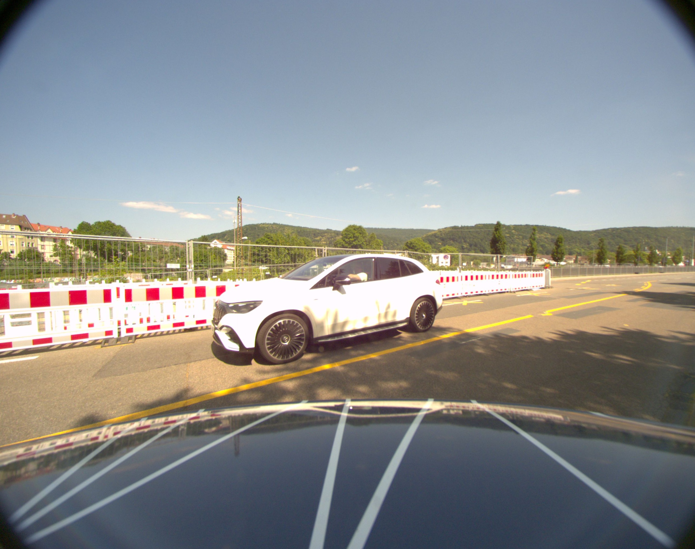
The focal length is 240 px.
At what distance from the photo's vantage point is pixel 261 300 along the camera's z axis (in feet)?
12.0

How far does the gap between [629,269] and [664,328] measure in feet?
166

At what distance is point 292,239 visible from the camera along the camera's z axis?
2256cm

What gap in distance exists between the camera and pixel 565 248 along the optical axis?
3230 cm

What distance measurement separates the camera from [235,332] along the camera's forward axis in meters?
3.29

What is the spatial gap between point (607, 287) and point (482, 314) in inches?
612

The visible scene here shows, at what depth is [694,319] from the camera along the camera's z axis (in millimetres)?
7325

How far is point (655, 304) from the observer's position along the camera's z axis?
9897 millimetres

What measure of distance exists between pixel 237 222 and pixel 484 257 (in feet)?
92.0

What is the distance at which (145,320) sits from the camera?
22.3ft

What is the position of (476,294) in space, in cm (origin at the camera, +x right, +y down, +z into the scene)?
(587, 77, 1118)

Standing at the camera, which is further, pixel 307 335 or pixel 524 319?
pixel 524 319

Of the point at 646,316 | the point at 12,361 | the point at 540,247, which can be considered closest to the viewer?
the point at 12,361

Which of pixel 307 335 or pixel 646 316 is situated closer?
pixel 307 335

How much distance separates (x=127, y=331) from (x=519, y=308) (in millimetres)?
11202

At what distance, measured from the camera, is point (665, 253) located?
51.3 m

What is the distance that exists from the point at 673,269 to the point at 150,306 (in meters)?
83.5

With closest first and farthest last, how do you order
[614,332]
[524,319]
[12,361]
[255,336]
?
1. [255,336]
2. [12,361]
3. [614,332]
4. [524,319]

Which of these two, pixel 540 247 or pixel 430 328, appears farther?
pixel 540 247

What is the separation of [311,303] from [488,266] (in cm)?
1168

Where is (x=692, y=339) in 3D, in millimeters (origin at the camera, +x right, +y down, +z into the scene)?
(7621, 1375, 5413)

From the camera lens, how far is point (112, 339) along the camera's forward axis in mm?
4625

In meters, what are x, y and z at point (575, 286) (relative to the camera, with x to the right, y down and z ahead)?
(15.59, 0.66, 16.83)
